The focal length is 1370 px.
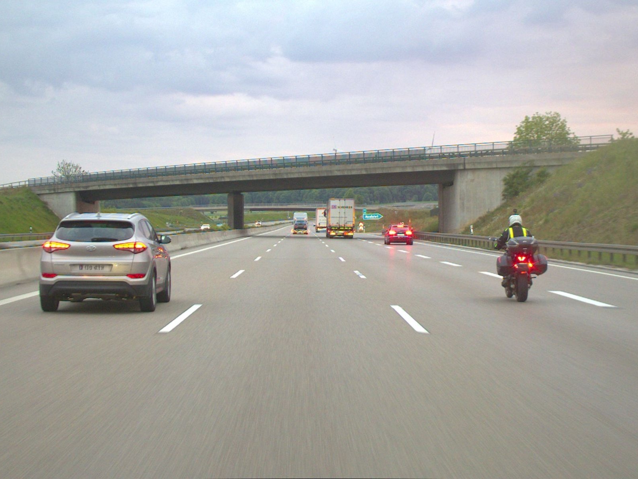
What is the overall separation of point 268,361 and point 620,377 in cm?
393

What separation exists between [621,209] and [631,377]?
61989 mm

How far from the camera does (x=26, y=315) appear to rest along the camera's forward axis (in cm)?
2298

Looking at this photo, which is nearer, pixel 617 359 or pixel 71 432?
pixel 71 432

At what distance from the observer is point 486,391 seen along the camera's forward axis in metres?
12.7

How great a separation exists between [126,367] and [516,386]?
170 inches

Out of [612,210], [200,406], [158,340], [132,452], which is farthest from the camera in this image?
[612,210]

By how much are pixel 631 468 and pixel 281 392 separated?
4.46 metres

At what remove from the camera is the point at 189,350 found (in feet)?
55.0

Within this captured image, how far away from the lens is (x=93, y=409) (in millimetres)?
11503

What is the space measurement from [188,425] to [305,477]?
2.27m

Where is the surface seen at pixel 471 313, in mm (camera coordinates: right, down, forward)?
(2668, 1282, 23866)

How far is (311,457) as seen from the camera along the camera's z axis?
922cm

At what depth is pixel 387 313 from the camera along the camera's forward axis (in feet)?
77.8

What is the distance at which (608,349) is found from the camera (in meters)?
17.0

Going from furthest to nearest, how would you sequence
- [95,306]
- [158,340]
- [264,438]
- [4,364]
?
[95,306] → [158,340] → [4,364] → [264,438]

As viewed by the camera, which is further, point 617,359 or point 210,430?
point 617,359

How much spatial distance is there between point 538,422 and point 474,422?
50 cm

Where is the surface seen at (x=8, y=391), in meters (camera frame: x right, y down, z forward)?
(-2.89, 1.41, 12.73)

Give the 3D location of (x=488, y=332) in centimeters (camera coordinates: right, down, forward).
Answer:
(241, 131, 1950)

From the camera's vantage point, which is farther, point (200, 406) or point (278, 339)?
point (278, 339)

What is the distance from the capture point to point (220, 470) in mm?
8730

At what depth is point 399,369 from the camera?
14.6m
